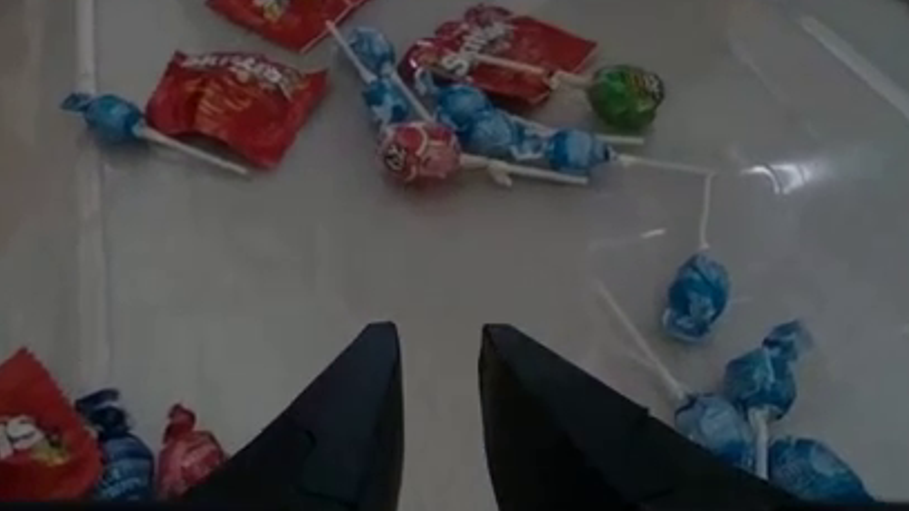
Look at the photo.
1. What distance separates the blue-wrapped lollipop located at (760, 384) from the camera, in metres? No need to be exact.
0.23 metres
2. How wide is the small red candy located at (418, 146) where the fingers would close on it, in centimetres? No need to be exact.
3 centimetres
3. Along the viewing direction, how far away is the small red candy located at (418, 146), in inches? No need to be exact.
12 inches
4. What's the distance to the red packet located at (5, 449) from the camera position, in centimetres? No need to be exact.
20 centimetres
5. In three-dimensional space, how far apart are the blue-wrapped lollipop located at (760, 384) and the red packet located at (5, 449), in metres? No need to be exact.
0.23 metres
